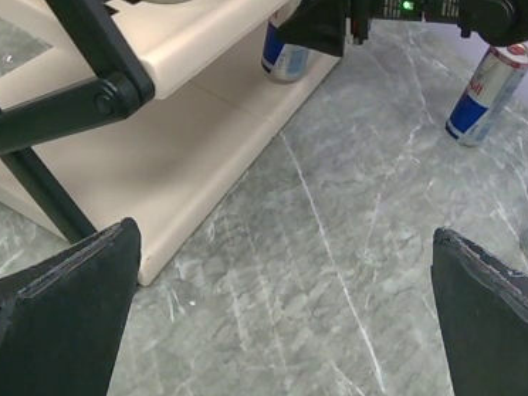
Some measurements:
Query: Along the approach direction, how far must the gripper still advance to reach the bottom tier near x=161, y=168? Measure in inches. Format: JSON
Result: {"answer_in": 10.0}
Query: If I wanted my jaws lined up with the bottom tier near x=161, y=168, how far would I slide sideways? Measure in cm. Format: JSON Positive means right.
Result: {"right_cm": -13.4}
